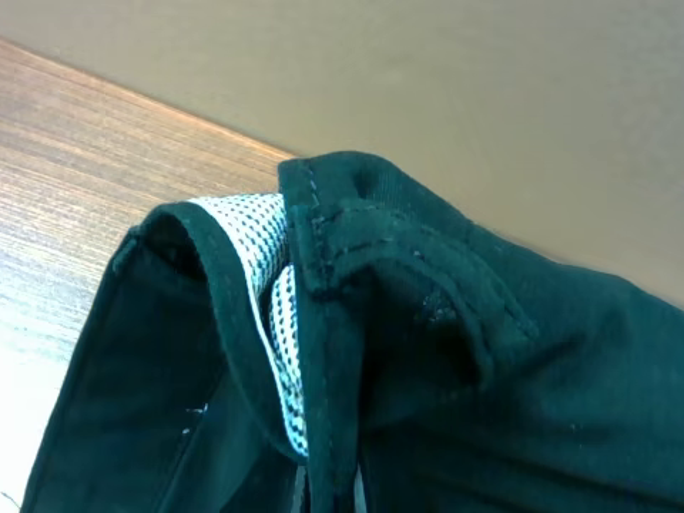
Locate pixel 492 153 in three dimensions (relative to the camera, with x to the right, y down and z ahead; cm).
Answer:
(11.9, -8.2, 37.0)

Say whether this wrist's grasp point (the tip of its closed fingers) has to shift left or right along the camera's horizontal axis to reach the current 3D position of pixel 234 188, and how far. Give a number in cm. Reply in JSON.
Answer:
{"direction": "left", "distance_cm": 8.5}

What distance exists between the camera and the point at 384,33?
1.047 ft

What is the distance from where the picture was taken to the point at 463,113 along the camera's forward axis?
350 mm

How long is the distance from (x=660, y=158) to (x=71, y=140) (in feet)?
1.456

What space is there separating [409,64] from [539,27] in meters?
0.086

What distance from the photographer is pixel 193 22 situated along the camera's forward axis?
1.149ft

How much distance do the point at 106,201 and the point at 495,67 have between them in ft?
0.951

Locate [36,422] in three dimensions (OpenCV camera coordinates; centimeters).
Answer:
(-15.5, 8.4, 22.9)

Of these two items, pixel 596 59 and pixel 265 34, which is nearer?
pixel 596 59

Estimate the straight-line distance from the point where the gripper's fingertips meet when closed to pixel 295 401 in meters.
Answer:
0.018

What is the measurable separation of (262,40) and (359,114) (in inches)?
3.65

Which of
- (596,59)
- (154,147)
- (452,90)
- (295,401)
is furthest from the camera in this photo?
(154,147)

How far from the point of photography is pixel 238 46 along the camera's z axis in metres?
0.356

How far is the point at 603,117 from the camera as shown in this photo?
0.325 metres

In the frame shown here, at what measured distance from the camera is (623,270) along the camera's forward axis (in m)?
0.427

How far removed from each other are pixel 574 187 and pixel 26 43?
49.2 cm

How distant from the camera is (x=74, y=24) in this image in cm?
37.9

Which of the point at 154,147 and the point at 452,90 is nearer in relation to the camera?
the point at 452,90

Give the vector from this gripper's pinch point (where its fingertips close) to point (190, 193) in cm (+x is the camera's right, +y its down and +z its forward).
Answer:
(-11.5, -8.3, 26.2)

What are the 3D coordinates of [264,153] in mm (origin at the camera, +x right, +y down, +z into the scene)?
(-69, -92, 411)

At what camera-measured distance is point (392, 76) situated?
0.341 meters

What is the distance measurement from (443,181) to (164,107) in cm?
25.8

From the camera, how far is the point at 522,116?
0.339 meters

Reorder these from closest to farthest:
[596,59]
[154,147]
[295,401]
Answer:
[295,401] → [596,59] → [154,147]

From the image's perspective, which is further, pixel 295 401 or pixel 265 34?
pixel 265 34
